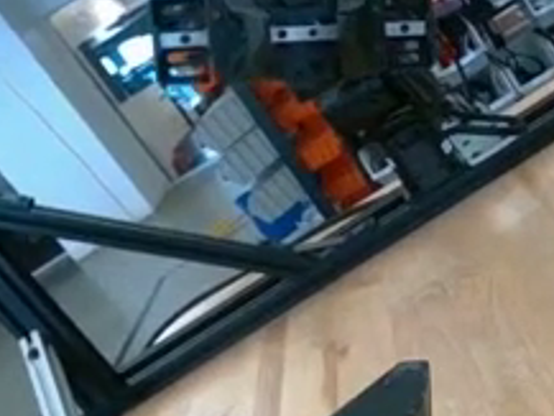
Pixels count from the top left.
hey which is further back, the spot at (59,57) or the spot at (246,144)
The spot at (59,57) sits farther back.
camera to the spot at (261,146) longer than camera to the spot at (223,330)?
yes
what is distance of the spot at (197,386) to the camera
Use mm.
Maybe 736 millimeters.
Less than 400 millimeters from the camera: is that where the spot at (29,208) is?
no
please estimate depth for the spot at (34,304)
Use mm.
Somewhere near 788 millimeters.
If you stretched a string from the spot at (261,146) straight to the spot at (59,57), how long would it be (mm)?
2237 millimeters or so.
